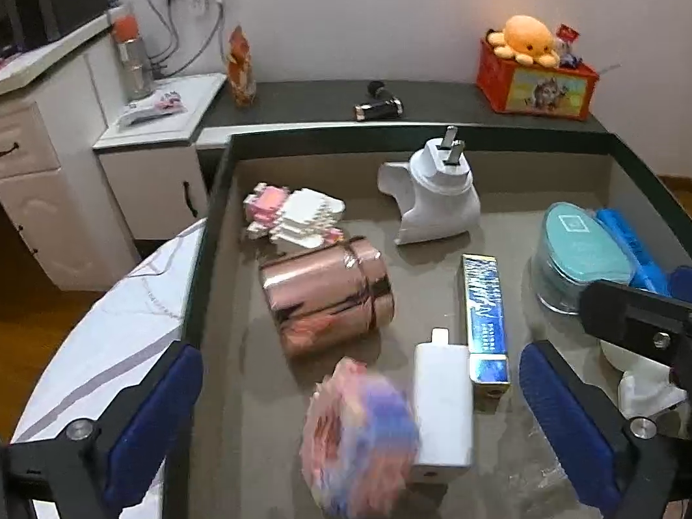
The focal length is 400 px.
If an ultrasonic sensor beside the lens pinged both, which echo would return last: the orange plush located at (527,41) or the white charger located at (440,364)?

the orange plush

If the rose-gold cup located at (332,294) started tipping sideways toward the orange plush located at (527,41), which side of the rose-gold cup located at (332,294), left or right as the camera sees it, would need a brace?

right

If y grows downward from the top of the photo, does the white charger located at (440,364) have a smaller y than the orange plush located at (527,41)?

no

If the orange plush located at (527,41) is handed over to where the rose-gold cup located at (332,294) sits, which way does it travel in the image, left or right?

left

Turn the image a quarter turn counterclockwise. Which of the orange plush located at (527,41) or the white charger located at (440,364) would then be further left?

the orange plush

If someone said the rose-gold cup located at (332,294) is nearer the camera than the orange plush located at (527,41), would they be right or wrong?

right

